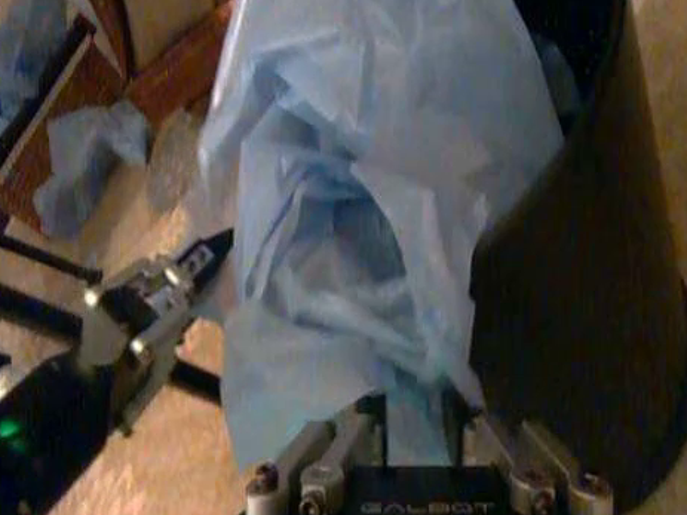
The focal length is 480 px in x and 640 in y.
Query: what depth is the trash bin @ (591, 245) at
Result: 21.2cm
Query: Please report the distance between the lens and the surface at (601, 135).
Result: 19.3cm
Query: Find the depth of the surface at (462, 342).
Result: 19.1cm
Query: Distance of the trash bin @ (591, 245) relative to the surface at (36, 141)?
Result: 146.4cm
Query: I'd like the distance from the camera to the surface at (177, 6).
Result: 87.4cm
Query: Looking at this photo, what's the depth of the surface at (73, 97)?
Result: 138.1cm
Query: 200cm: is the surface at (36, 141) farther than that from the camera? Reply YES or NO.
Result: NO
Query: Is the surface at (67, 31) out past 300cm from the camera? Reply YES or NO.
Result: NO
